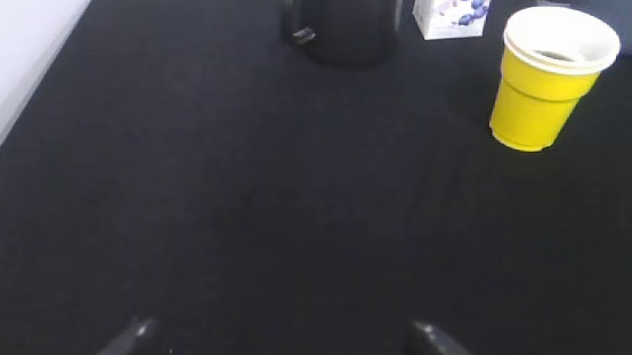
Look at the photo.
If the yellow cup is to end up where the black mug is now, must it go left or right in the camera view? left
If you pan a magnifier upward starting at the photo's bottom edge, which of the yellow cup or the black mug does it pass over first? the yellow cup
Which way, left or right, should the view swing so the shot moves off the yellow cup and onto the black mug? left
